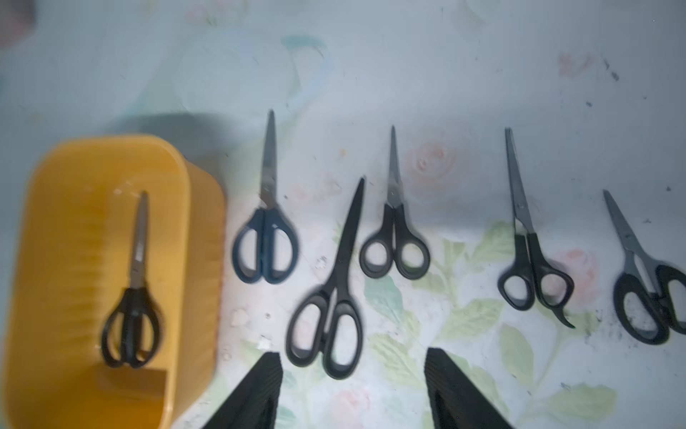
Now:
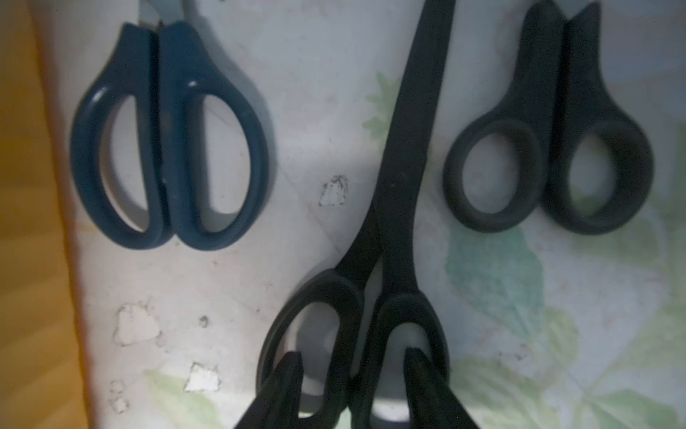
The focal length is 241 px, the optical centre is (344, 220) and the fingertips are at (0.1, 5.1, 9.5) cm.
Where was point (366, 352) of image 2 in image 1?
[329, 327]
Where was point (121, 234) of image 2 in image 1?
[242, 277]
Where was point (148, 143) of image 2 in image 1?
[259, 245]
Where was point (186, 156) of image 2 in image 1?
[270, 250]
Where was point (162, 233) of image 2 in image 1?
[259, 277]
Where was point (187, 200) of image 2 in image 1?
[269, 265]
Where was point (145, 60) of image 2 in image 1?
[261, 218]
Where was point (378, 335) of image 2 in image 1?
[335, 318]
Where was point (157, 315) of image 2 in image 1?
[248, 313]
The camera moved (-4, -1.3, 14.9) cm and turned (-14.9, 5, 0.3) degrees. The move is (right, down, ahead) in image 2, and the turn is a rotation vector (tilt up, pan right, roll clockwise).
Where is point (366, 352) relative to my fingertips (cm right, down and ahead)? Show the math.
Match in image 1: (329, 327)
Lens distortion: small, but non-square pixels can throw off triangulation
Estimated depth ≈ 9.1 cm
Right of the camera ≈ 0.8 cm
Down from the camera ≈ 4.6 cm
From the fingertips = (right, down, depth) − fingertips = (0.8, 4.6, 9.1) − (0.1, 5.1, 9.5) = (0.7, -0.5, -0.4) cm
Between the fingers? yes
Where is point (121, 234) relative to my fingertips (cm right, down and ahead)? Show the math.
Match in image 1: (242, 277)
Lens distortion: small
With the camera's turn undone = (242, 277) rotated by (14.9, -5, -0.3) degrees = (220, 215)
Parallax in x = 220 − 121 = 99 px
Pixels from centre = 220 − 344 = -124 px
Depth = (focal length × move right − pixels from centre × move ahead) / parallax = (241 × (-4) − (-124) × 14.9) / 99 = (-964 − (-1847.6)) / 99 = 883.6 / 99 = 8.9 cm
Right of the camera = (x − centre x) × depth / focal length = (121 − 344) × 8.9 / 241 = -8.2 cm
Down from the camera = (y − centre y) × depth / focal length = (234 − 220) × 8.9 / 241 = 0.5 cm
From the fingertips = (right, down, depth) − fingertips = (-8.2, 0.5, 8.9) − (0.1, 5.1, 9.5) = (-8.3, -4.6, -0.6) cm
Between the fingers? no
